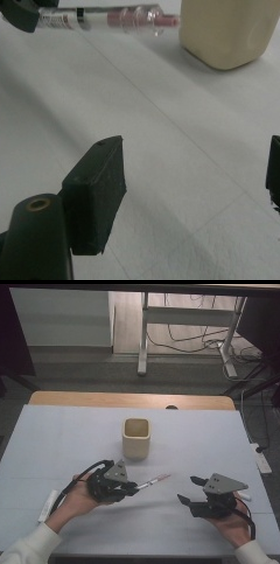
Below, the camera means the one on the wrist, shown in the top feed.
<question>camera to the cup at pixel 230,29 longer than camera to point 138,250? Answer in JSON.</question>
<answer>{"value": true}</answer>
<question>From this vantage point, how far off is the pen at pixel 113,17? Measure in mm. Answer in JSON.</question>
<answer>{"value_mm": 123}</answer>
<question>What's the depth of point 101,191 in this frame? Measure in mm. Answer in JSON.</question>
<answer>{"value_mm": 78}</answer>
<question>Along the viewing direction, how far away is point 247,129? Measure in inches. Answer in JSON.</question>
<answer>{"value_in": 8.0}</answer>
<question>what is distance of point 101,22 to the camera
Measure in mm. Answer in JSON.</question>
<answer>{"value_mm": 130}</answer>
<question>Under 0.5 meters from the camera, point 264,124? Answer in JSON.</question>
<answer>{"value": true}</answer>
